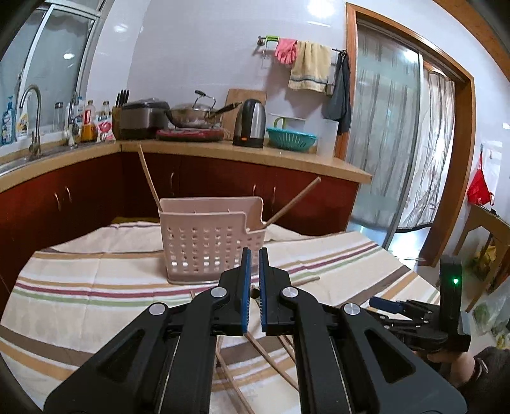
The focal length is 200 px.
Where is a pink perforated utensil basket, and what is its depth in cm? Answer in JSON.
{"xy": [207, 237], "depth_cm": 30.4}
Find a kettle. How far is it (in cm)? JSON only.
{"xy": [250, 123], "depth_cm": 81.1}
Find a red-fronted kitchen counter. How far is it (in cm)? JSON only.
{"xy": [242, 150], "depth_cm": 74.4}
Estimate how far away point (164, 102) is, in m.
0.975
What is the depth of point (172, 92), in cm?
117.0
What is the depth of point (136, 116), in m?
0.828
